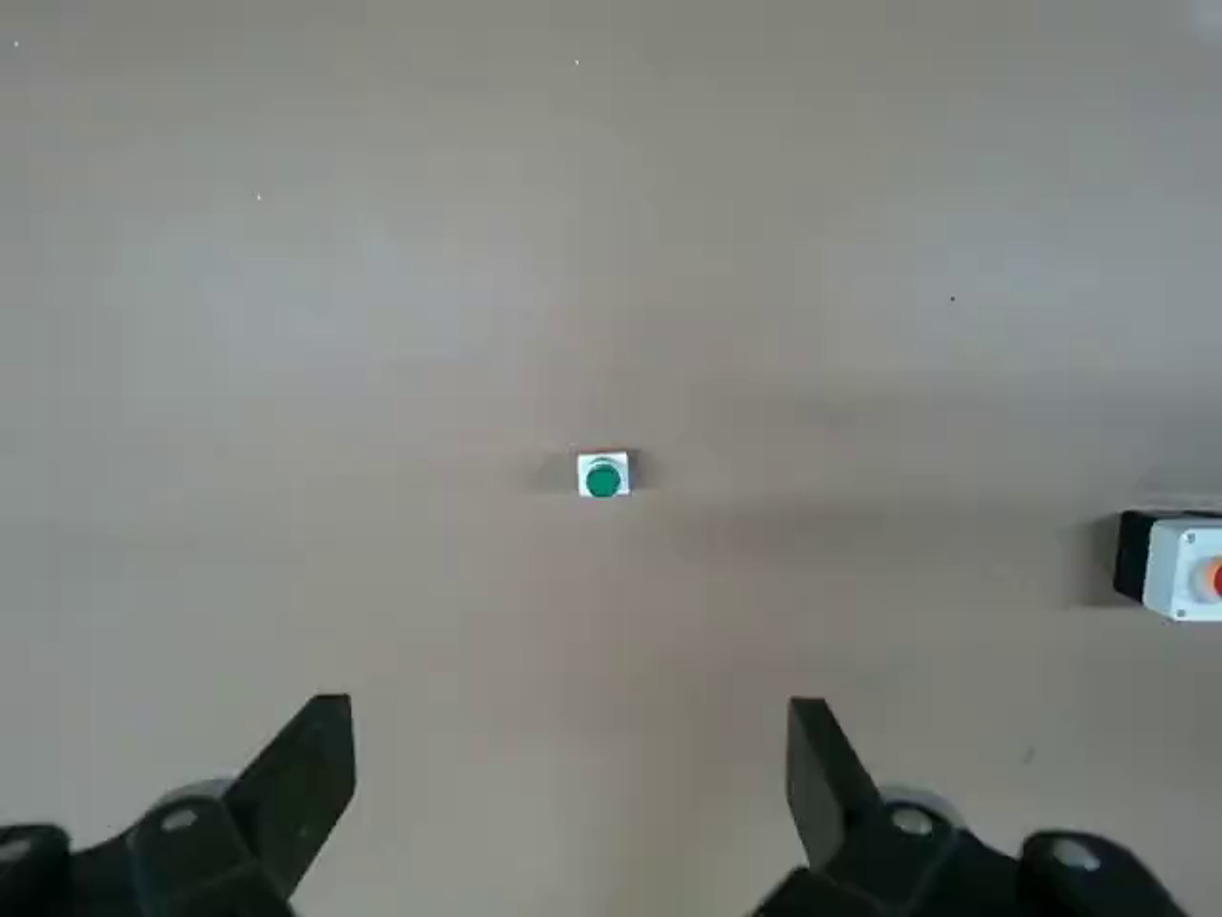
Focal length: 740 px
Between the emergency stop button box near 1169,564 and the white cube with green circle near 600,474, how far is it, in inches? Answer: 17.1in
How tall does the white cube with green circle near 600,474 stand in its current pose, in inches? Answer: 2.4in
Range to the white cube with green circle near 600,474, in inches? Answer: 21.0in
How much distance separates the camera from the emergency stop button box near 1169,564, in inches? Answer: 21.8in
